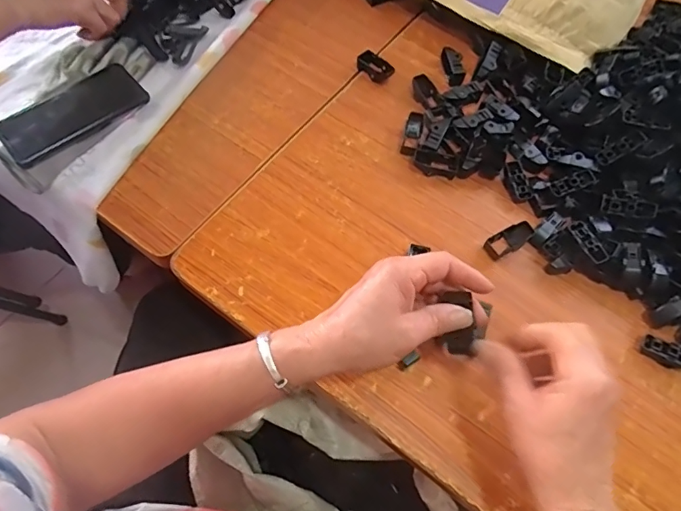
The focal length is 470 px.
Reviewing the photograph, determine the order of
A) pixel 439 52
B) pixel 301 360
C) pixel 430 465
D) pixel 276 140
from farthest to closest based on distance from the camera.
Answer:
1. pixel 439 52
2. pixel 276 140
3. pixel 430 465
4. pixel 301 360

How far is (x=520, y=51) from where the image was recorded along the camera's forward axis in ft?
1.895

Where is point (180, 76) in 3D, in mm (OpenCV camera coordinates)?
(-198, -221, 579)

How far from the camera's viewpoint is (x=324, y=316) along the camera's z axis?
35.7 centimetres

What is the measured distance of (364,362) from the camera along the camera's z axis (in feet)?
1.109

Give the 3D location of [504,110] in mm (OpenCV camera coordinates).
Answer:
(193, -170, 553)

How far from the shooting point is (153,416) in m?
0.329

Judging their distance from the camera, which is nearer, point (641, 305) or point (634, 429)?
point (634, 429)

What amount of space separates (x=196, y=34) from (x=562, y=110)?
462 millimetres

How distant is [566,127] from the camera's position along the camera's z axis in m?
0.542

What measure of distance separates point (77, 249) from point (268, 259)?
0.769 feet

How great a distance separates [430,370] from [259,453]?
238 millimetres

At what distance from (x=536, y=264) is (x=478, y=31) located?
12.91 inches

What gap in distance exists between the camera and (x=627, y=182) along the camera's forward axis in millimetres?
504

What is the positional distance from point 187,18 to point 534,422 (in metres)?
0.623

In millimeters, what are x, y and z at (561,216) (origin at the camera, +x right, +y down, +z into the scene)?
(237, -42, 504)

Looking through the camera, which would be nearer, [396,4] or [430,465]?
[430,465]

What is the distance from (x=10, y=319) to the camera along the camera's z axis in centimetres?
100.5

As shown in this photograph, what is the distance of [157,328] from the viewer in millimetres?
599

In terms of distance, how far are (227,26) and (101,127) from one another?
0.215 metres

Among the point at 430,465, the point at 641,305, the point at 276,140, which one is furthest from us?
the point at 276,140

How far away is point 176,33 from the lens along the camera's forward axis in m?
0.604

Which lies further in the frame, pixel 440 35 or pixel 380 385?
pixel 440 35
